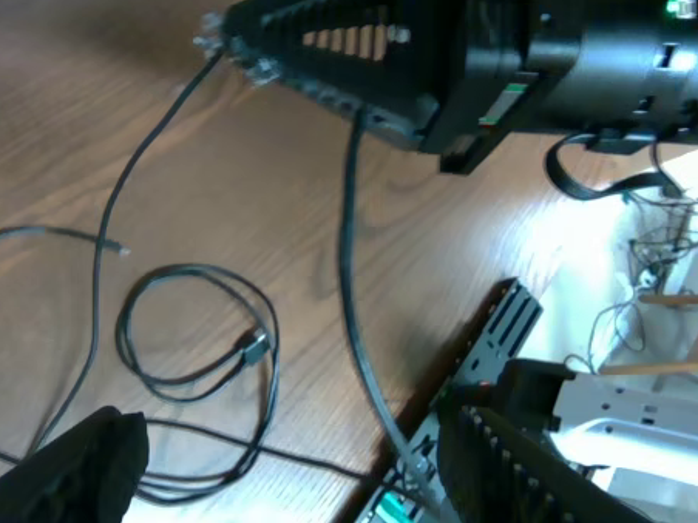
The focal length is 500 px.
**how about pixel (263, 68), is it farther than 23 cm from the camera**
No

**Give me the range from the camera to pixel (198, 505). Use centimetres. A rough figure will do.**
Roughly 43 cm from the viewpoint.

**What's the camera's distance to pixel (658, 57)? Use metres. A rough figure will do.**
0.16 m or so.

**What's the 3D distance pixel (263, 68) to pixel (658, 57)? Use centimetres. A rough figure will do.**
Around 12 cm.

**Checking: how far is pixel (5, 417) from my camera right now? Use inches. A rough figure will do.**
It's roughly 15 in from the lens.

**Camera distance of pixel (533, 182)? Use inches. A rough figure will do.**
About 30 in from the camera.

